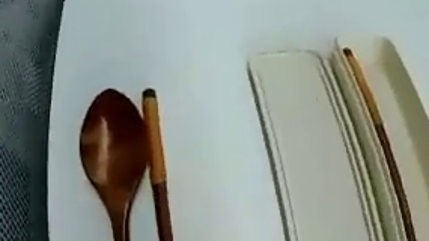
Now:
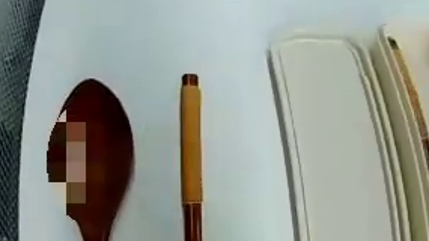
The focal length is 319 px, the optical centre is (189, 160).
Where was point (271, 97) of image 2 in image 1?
[250, 102]
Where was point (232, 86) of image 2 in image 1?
[218, 95]
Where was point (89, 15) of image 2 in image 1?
[95, 40]
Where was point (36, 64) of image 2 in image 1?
[51, 80]
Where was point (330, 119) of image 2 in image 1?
[299, 117]
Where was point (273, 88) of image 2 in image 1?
[251, 95]
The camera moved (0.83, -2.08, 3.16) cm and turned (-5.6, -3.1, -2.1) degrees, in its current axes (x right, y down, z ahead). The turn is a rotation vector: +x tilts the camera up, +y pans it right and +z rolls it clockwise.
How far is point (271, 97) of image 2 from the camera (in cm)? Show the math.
In image 1: (250, 102)
Lens distortion: small
Without the rotation = (250, 102) rotated by (5.6, 3.1, 2.1) degrees = (272, 71)
Parallax in y = 71 - 97 = -26 px
Pixels from centre = 71 - 160 = -89 px
Depth = (focal length * move down - pixels from centre * move ahead) / parallax = (319 * (-2.08) - (-89) * 3.16) / (-26) = (-663.52 - (-281.24)) / (-26) = -382.28 / (-26) = 14.7 cm
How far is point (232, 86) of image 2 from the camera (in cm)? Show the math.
In image 1: (218, 95)
Lens distortion: small
Without the rotation = (218, 95) rotated by (5.6, 3.1, 2.1) degrees = (240, 63)
Parallax in y = 63 - 86 = -23 px
Pixels from centre = 63 - 160 = -97 px
Depth = (focal length * move down - pixels from centre * move ahead) / parallax = (319 * (-2.08) - (-97) * 3.16) / (-23) = (-663.52 - (-306.52)) / (-23) = -357 / (-23) = 15.5 cm
